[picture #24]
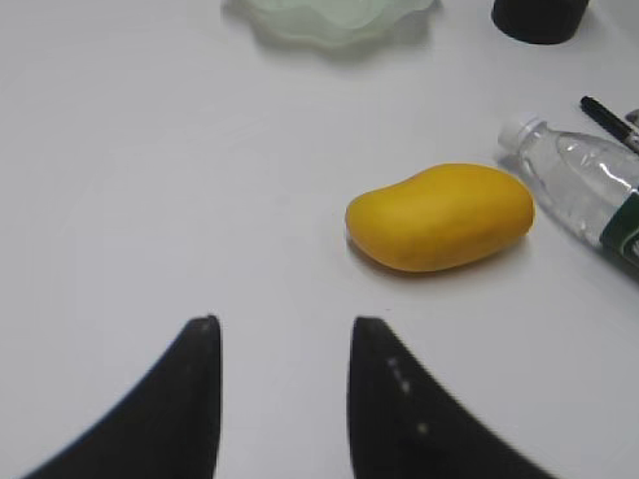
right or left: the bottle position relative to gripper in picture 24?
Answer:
right
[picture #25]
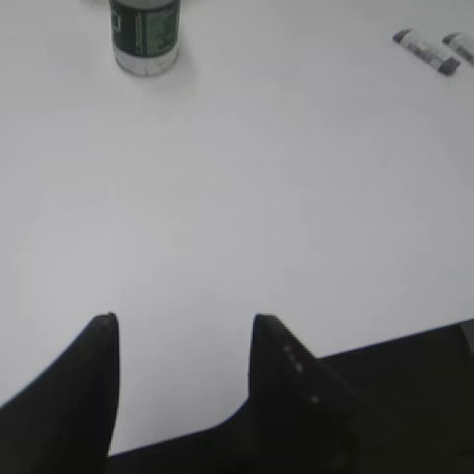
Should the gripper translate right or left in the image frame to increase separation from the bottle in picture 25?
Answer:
right
